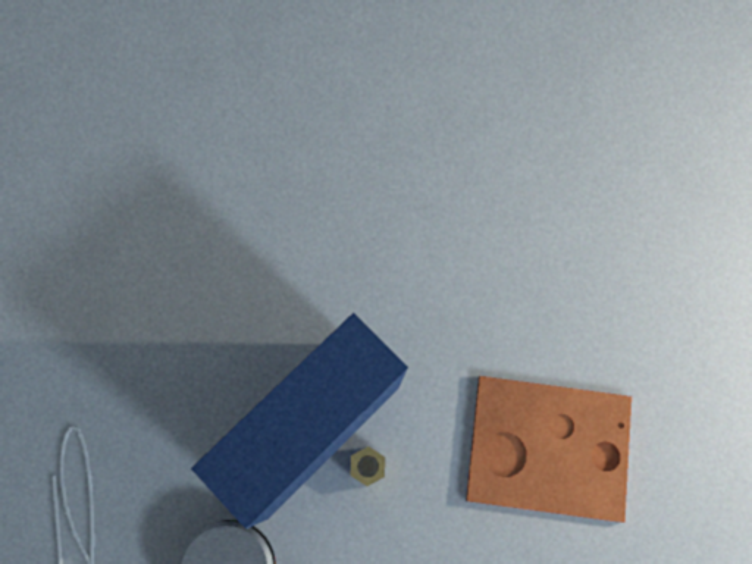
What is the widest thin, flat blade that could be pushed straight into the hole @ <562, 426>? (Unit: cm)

Approx. 2.4 centimeters.

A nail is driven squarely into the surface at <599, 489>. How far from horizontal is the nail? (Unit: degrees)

Approx. 90°.

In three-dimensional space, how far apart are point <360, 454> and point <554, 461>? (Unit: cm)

Approx. 18.4 centimeters.

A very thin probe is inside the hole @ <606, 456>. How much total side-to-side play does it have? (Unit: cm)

Approx. 2.8 centimeters.

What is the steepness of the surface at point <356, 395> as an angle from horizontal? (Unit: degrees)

Approx. 0°.

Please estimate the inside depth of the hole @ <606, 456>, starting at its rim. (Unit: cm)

Approx. 0.7 centimeters.

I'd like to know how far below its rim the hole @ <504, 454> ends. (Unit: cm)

Approx. 0.5 centimeters.

